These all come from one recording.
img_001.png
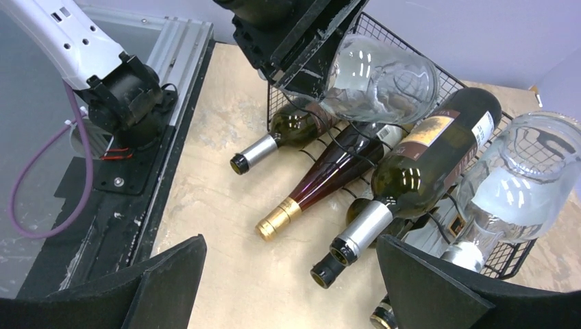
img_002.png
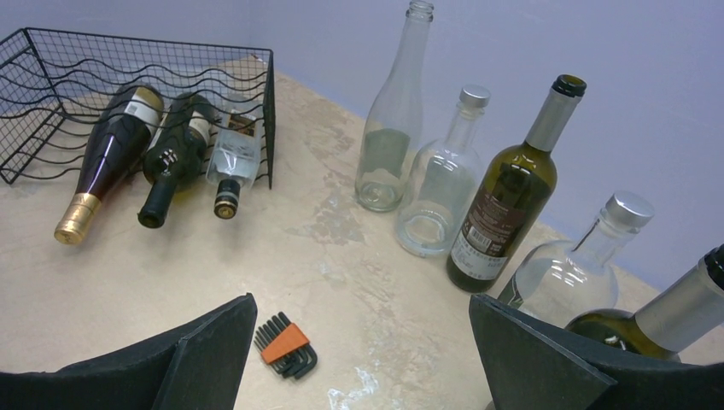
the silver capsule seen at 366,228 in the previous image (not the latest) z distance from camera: 28.9 centimeters.
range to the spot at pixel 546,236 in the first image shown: 48.7 centimeters.
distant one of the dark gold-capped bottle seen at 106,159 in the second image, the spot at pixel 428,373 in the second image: The dark gold-capped bottle seen at 106,159 in the second image.
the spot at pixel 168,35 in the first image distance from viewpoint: 59.5 centimeters.
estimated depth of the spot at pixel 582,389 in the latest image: 7.1 centimeters.
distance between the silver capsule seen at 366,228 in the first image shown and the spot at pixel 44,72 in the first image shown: 59.9 centimeters.
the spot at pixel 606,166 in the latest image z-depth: 55.0 centimeters.
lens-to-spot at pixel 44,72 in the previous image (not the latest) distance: 51.4 centimeters.
